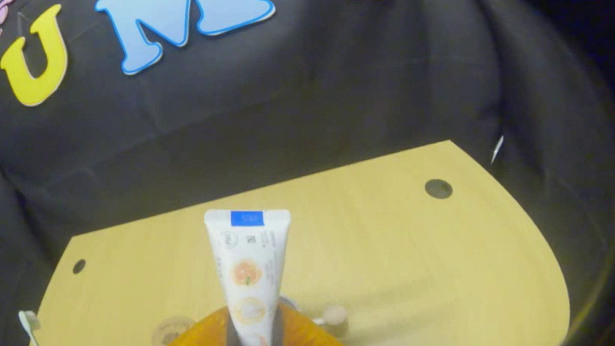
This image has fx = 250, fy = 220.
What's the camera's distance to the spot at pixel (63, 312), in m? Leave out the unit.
0.23
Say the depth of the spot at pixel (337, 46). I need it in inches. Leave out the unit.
18
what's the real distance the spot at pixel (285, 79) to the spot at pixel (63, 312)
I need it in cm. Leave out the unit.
71
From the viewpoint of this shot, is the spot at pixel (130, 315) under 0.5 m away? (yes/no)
yes
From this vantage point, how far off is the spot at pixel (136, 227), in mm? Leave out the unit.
468
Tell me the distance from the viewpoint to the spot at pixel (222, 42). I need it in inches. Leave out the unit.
17
